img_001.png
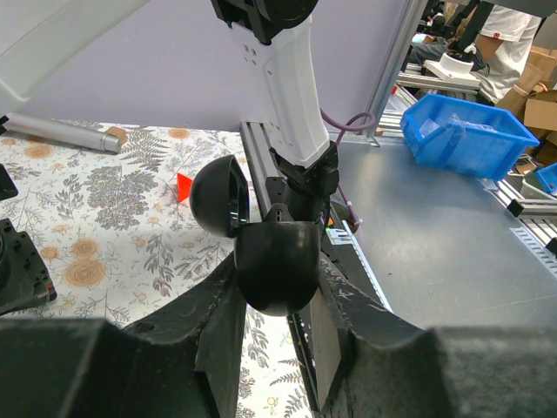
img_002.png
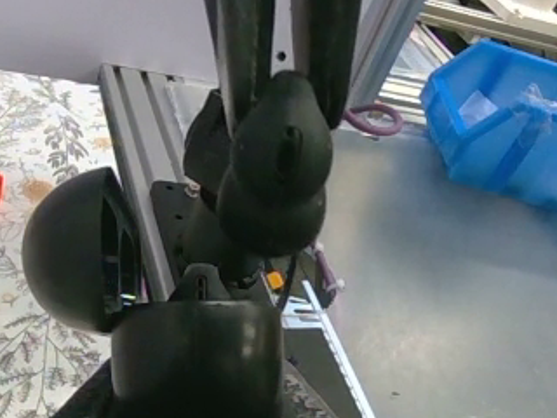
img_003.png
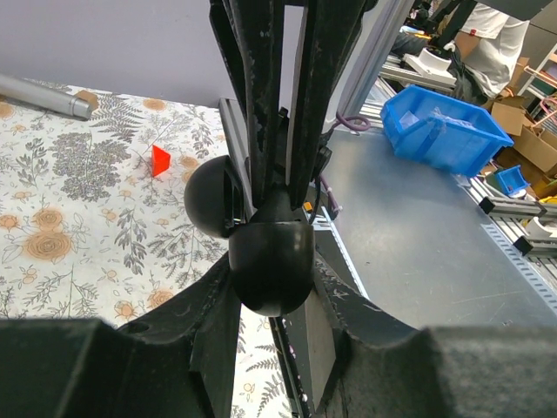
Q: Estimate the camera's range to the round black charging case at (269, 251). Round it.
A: 10cm.
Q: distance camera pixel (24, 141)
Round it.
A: 51cm.
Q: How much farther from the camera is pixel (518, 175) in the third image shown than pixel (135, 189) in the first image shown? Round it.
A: 210cm.
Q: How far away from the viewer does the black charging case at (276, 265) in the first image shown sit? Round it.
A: 9cm.
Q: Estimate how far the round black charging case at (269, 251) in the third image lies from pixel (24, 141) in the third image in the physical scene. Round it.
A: 56cm.
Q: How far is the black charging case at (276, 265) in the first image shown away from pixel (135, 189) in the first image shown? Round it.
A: 53cm.
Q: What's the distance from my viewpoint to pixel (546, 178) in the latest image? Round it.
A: 294cm.
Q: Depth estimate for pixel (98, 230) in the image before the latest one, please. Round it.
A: 10cm.
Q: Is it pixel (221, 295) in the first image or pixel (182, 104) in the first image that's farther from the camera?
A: Pixel (182, 104) in the first image.
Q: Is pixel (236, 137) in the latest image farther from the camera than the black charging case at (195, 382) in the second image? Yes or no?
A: Yes.
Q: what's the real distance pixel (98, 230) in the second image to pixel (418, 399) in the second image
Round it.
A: 48cm.
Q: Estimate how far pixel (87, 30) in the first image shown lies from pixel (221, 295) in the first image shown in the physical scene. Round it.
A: 20cm.
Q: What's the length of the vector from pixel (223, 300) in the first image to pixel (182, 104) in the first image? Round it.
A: 73cm.
